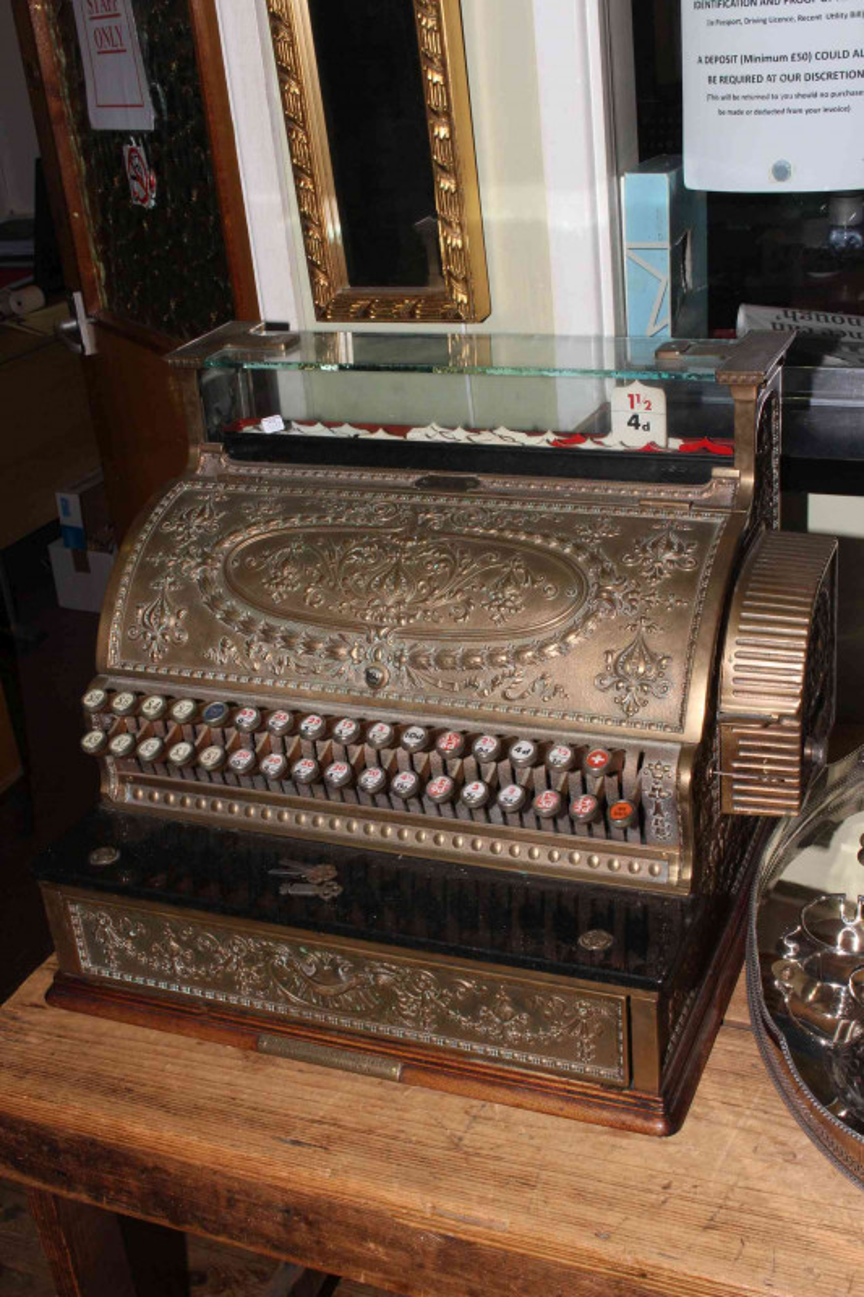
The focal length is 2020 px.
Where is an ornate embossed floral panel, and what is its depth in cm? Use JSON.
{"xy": [423, 600], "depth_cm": 148.2}
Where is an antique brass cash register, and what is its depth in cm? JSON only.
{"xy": [454, 714], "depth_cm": 145.1}
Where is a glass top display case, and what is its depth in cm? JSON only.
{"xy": [474, 402], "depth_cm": 168.0}
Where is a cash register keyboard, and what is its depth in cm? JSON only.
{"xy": [388, 767], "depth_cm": 147.7}
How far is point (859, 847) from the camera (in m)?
1.462
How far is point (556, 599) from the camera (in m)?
1.448
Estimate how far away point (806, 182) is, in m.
1.790
